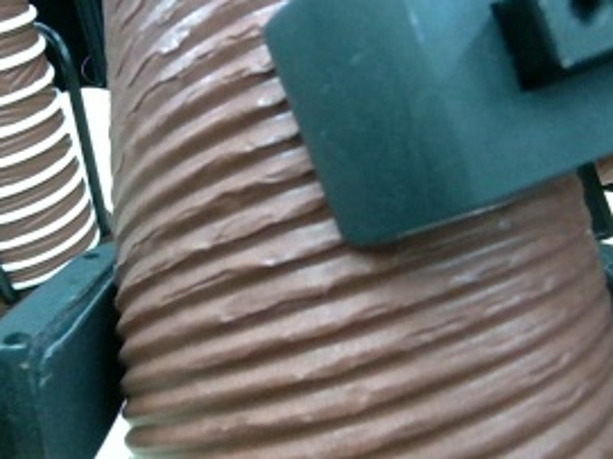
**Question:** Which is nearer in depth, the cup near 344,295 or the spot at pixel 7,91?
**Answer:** The cup near 344,295

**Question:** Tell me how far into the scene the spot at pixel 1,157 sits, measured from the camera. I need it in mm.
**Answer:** 224 mm

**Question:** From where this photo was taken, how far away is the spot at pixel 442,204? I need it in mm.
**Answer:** 42 mm

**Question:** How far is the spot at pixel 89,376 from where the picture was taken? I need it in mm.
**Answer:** 72 mm

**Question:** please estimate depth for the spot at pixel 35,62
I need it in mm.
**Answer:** 230 mm

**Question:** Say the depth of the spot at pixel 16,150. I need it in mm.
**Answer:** 228 mm

